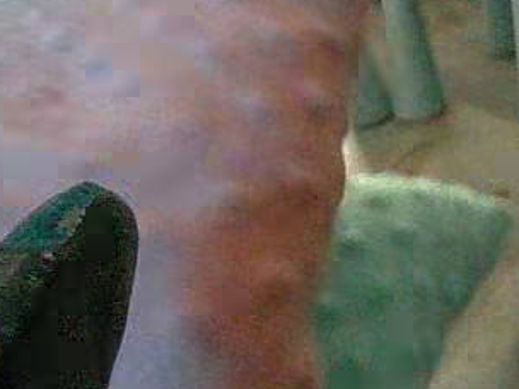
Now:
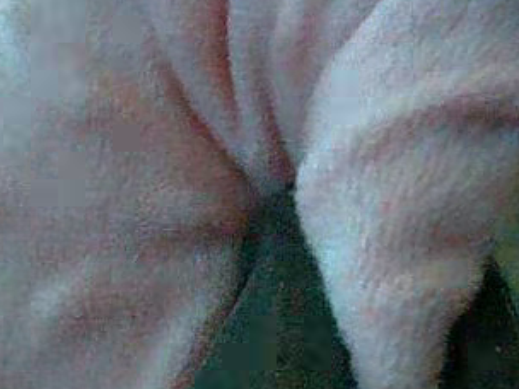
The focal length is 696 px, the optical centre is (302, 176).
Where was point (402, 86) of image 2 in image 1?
out of view
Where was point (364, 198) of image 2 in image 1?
out of view
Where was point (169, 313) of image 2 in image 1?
out of view
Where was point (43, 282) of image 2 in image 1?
out of view
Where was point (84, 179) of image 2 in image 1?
out of view
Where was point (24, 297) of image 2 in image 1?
out of view
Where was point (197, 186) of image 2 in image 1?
out of view
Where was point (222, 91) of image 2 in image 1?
out of view
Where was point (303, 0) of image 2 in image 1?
out of view
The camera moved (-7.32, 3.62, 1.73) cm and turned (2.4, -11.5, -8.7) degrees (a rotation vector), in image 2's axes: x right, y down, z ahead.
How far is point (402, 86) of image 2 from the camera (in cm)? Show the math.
Same point in image 1: out of view, so can't triangulate
Depth ≈ 6.9 cm
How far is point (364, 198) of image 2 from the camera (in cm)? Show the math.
Same point in image 1: out of view, so can't triangulate
Depth ≈ 6.6 cm
